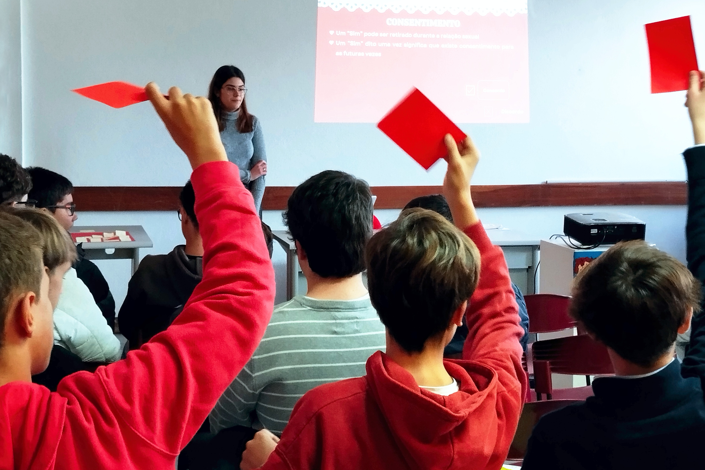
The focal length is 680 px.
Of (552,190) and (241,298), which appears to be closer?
(241,298)

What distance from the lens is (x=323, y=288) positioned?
1.34 meters

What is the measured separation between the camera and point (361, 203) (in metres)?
1.40

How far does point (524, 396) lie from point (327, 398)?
14.6 inches

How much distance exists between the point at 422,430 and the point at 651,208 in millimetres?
4824

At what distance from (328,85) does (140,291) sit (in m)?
2.70

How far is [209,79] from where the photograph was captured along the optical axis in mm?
4393

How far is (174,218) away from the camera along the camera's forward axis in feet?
14.8

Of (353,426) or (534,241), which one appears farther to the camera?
(534,241)

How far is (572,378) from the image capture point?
9.81ft

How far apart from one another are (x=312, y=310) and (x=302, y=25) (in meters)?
3.56

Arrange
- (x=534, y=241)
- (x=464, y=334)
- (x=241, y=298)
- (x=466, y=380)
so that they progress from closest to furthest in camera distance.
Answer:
(x=241, y=298) < (x=466, y=380) < (x=464, y=334) < (x=534, y=241)

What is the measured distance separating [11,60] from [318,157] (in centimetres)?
194

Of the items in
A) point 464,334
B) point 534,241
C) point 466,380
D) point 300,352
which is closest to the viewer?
point 466,380

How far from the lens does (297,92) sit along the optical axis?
456 centimetres

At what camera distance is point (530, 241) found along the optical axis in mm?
4087

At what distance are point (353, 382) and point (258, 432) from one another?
0.36 metres

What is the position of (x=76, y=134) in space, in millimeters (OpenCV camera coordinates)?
(-1726, -631, 4242)

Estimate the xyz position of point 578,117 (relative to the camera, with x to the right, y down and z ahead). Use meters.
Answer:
(1.66, -0.86, 4.96)

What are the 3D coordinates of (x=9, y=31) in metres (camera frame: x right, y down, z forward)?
(-1.96, -1.16, 3.87)

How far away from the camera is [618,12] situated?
16.2 feet

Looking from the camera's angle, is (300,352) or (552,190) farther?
(552,190)

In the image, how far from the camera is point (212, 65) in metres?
4.39
